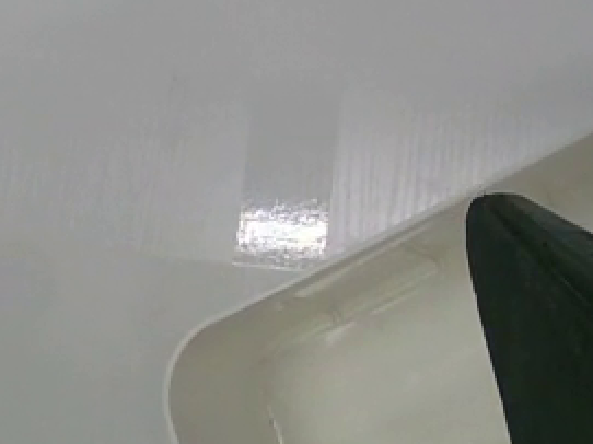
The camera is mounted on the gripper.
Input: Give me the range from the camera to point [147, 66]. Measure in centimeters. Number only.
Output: 47.2
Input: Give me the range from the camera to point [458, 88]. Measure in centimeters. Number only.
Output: 40.7
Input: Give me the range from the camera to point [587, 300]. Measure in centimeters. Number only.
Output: 10.4
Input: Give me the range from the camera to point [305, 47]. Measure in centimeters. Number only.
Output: 43.9
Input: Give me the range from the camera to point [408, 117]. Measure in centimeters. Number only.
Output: 41.4
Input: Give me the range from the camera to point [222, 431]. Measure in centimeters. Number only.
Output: 37.4
